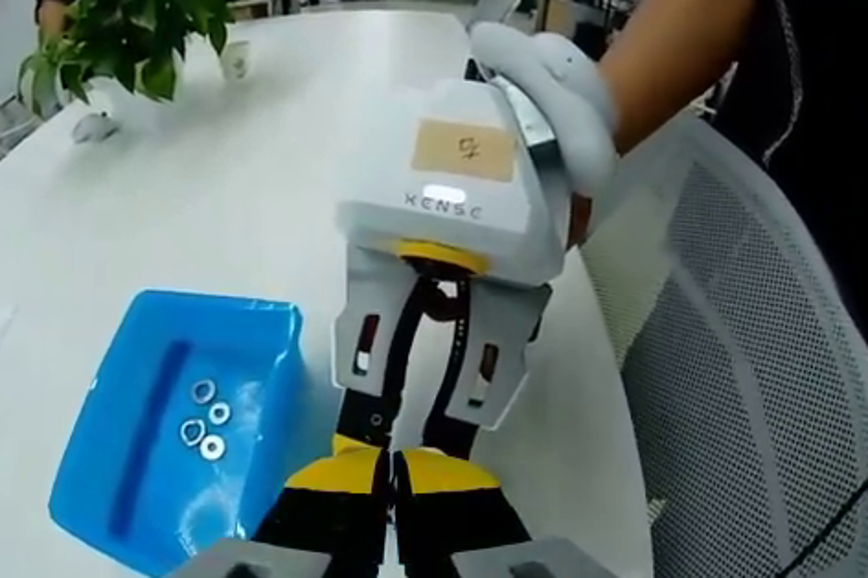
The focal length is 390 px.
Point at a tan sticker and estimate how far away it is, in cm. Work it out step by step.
Location: (451, 148)
Edge pixels: (416, 143), (513, 156)
Size in pixels = sqrt((513 - 416)^2 + (156 - 143)^2) = 98 px
Actual size: about 2.4 cm
Distance from the camera = focal length * actual size / size in pixels = 390 * 2.4 / 98 = 9.6 cm
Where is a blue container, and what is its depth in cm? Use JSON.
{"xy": [137, 494], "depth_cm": 17.4}
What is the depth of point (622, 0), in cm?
336.4
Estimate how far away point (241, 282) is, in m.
0.302
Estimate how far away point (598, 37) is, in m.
3.663
